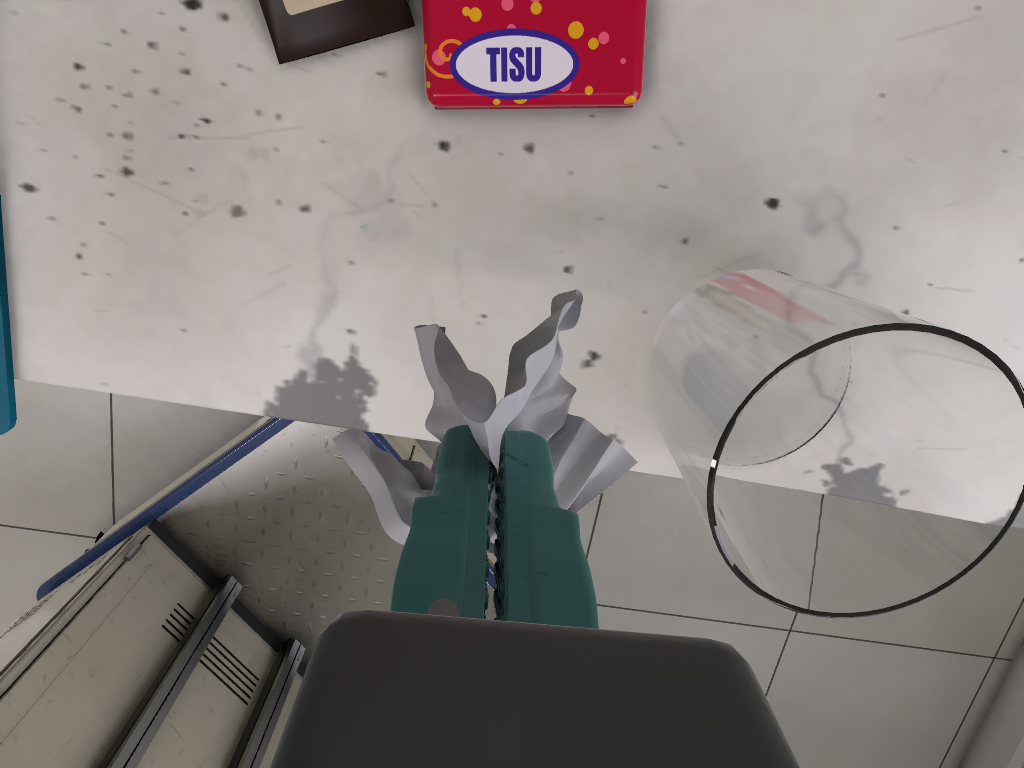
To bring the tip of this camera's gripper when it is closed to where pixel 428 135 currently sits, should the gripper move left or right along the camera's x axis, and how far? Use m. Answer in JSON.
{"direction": "left", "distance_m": 0.028}

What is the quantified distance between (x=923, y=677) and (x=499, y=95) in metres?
1.485

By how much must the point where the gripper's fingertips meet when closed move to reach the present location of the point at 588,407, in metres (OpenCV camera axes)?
(0.038, -0.008, 0.129)

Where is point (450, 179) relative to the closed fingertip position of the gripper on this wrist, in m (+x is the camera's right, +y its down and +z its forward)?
(-0.020, -0.099, 0.096)

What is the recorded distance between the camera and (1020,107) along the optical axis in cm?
25.9

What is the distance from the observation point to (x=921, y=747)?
1.358m

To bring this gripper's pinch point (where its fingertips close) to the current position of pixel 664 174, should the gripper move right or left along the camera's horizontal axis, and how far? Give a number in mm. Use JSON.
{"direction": "right", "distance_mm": 65}

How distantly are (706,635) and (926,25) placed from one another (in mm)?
1194

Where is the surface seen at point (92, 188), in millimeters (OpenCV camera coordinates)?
(-164, -76, 262)

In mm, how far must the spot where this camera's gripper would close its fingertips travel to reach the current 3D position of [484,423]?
41

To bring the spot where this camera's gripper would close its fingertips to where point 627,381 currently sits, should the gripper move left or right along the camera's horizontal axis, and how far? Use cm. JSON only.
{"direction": "right", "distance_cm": 5.5}

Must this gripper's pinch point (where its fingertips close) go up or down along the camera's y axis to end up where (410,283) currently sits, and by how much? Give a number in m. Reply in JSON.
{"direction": "up", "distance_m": 0.060}

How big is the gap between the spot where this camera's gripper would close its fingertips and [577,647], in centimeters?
12.1

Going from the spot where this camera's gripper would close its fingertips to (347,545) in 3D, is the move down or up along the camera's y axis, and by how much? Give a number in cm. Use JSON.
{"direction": "down", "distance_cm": 22.1}

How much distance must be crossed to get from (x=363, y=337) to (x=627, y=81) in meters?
0.144

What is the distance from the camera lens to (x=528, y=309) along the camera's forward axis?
281 mm

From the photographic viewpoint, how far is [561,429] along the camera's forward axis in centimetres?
17.6

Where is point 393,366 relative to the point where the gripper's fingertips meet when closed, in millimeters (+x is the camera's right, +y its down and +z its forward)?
(-46, -26, 121)

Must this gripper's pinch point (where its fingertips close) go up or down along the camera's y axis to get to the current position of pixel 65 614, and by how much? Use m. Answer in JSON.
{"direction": "down", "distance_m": 0.244}

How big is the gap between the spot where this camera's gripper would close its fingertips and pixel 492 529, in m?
0.018
